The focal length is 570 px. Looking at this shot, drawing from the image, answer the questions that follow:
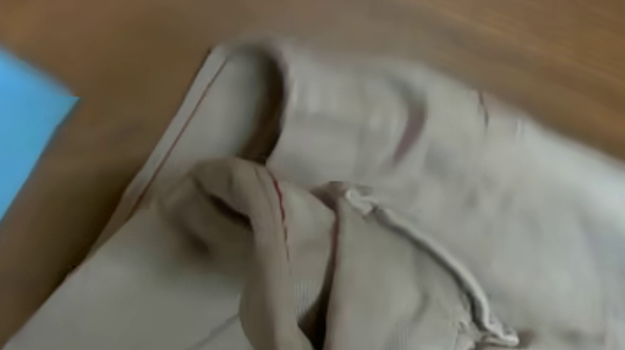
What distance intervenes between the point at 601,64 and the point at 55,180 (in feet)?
0.866

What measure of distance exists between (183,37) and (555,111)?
18.1cm

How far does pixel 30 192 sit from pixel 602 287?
0.871 ft

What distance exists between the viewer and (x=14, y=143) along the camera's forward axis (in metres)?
0.233

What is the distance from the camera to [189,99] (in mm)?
248

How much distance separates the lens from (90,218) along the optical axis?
24.1cm

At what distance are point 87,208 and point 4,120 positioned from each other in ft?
0.155

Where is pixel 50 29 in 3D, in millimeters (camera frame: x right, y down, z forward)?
(-107, -60, 237)

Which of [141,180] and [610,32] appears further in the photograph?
[610,32]

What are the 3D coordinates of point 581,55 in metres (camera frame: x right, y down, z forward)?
(0.135, -0.060, 0.285)

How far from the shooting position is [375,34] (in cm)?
26.4

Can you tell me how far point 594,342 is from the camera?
0.890 ft

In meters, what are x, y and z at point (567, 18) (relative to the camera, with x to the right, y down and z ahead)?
(0.127, -0.078, 0.283)

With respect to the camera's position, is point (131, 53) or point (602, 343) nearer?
point (131, 53)

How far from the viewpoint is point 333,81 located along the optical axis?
0.253 m

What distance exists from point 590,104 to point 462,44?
2.98 inches

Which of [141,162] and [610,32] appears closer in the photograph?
[141,162]

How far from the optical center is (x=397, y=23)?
266 millimetres

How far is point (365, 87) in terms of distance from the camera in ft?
0.837

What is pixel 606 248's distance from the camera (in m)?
0.277

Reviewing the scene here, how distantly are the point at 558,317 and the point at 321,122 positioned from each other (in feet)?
0.479
